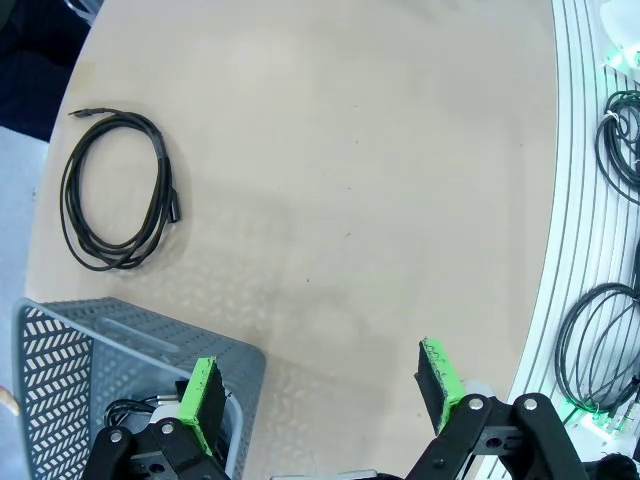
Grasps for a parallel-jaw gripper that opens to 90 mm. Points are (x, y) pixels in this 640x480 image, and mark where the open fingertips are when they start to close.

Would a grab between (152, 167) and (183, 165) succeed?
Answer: Yes

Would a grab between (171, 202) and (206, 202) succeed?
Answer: No

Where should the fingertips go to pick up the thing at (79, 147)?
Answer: [[145, 181], [187, 148]]

